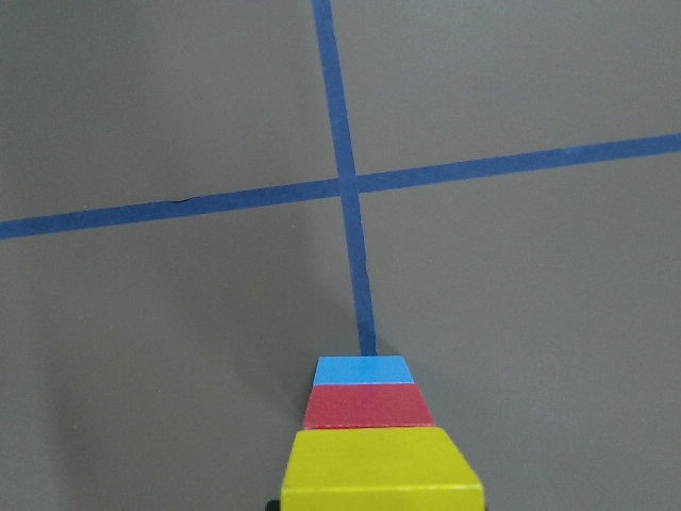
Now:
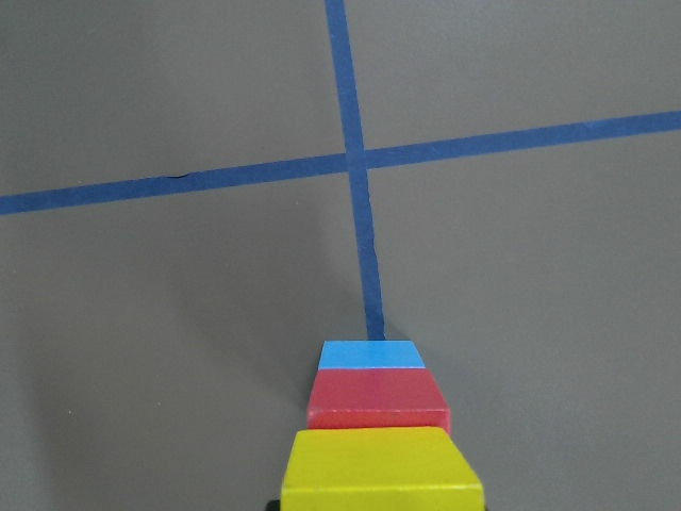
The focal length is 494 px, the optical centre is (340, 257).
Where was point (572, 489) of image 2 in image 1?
[556, 496]
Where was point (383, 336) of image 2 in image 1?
[375, 352]
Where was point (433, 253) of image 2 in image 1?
[422, 273]
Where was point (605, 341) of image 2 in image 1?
[586, 354]
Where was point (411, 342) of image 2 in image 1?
[401, 357]
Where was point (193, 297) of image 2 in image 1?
[193, 316]
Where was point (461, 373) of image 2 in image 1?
[449, 386]
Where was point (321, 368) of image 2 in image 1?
[316, 384]
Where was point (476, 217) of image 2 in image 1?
[462, 238]
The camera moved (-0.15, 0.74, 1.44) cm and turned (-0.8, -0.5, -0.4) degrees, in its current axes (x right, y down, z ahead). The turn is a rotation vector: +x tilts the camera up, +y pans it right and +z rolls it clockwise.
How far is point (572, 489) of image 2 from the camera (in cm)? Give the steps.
Same point in image 1: (556, 496)
Lens distortion: small
With the camera's turn undone = (556, 496) rotated by (0.8, 0.5, 0.4) degrees = (558, 490)
Parallax in x = 558 - 572 = -14 px
Pixels from centre = 558 - 340 = 218 px
Depth = (focal length * move right - pixels from centre * move ahead) / parallax = (494 * (-0.15) - 218 * 1.44) / (-14) = (-74.1 - 313.92) / (-14) = -388.02 / (-14) = 27.7 cm
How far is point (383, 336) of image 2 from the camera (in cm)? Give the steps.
Same point in image 1: (375, 352)
Lens distortion: small
With the camera's turn undone = (375, 352) rotated by (0.8, 0.5, 0.4) degrees = (379, 345)
Parallax in y = 345 - 336 = 9 px, too small to triangulate
Depth: about 27.0 cm
